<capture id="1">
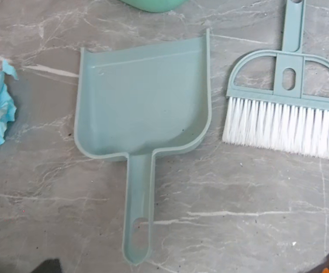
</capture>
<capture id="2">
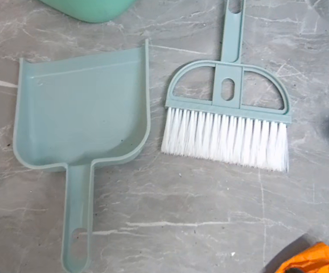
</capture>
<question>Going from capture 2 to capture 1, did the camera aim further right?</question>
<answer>no</answer>
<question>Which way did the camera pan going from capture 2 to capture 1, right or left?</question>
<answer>left</answer>
